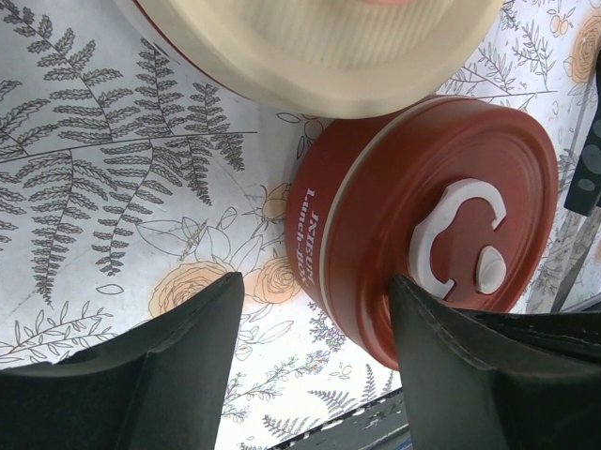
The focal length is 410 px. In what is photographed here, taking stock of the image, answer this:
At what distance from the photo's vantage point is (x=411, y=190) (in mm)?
133

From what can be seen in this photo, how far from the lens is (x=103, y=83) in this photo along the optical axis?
0.437ft

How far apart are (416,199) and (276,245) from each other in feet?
0.246

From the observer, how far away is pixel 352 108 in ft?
0.341

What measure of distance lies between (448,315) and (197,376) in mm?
63

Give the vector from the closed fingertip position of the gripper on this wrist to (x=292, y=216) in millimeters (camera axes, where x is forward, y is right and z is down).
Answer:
(22, -9, -24)

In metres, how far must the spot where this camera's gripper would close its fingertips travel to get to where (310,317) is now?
0.073

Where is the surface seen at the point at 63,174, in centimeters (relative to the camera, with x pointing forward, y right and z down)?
(13.7, -7.8, -1.7)

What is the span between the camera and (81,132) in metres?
0.135

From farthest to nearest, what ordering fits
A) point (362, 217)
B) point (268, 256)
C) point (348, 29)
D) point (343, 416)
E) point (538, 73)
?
point (343, 416)
point (538, 73)
point (268, 256)
point (362, 217)
point (348, 29)

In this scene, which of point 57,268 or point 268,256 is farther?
point 268,256

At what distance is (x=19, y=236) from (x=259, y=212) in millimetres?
86

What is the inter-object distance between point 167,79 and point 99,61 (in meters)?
0.021

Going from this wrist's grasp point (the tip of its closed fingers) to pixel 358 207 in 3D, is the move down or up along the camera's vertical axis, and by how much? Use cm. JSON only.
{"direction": "up", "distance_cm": 2.6}

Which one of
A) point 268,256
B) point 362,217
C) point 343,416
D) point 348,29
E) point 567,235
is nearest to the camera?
point 348,29

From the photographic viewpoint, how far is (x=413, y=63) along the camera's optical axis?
11.3 centimetres

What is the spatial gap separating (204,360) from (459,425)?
61 mm

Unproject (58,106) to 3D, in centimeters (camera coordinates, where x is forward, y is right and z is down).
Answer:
(12.9, -7.5, -3.7)

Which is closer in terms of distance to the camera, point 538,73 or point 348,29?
point 348,29

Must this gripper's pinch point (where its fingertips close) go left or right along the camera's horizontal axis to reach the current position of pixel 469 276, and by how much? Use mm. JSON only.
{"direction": "right", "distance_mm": 63}

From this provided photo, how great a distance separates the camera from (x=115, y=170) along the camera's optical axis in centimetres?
14.4

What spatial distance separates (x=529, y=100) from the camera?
0.795ft

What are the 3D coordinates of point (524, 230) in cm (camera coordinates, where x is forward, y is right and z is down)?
(17.5, 10.0, 0.2)

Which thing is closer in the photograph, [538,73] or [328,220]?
[328,220]

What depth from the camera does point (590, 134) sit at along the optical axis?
274 mm

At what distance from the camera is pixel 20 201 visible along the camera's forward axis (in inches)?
5.26

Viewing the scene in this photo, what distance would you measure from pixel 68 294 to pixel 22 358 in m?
0.029
